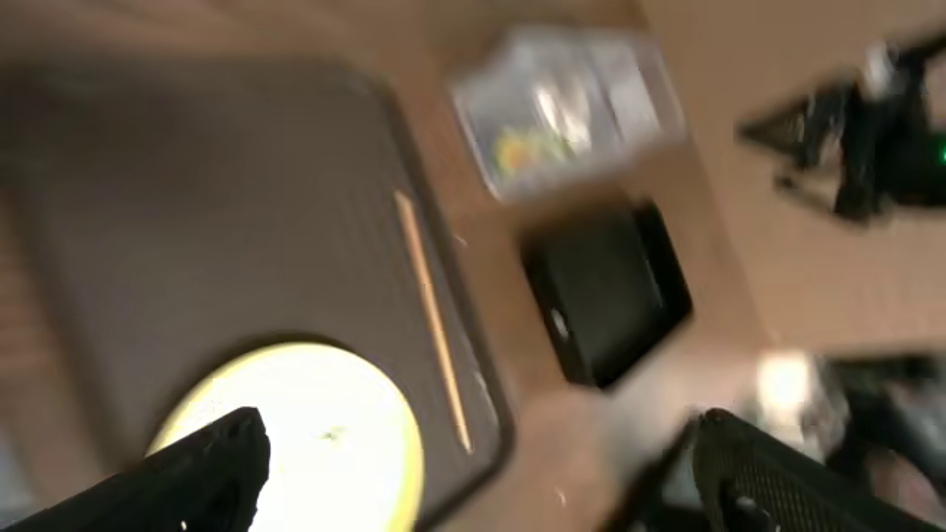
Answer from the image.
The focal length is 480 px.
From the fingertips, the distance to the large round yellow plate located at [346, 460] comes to 30.5 cm.
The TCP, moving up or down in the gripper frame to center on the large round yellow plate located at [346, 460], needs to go 21.8 cm down.
